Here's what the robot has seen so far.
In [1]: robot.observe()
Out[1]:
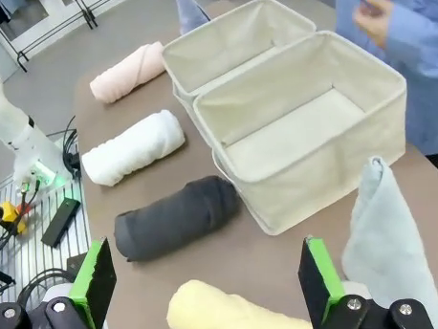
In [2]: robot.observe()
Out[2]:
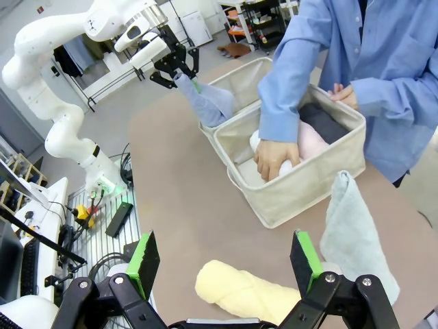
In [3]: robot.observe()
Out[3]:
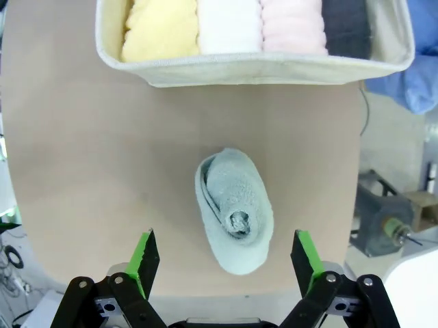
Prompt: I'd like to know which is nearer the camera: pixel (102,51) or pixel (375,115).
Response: pixel (102,51)

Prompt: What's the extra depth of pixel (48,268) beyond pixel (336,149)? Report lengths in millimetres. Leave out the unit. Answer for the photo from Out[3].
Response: 67

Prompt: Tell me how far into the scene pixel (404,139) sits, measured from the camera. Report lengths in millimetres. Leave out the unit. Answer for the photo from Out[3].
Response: 1202

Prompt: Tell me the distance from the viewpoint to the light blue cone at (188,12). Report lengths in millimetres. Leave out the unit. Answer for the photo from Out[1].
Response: 831

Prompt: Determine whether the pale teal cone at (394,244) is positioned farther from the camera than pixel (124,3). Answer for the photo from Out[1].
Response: no

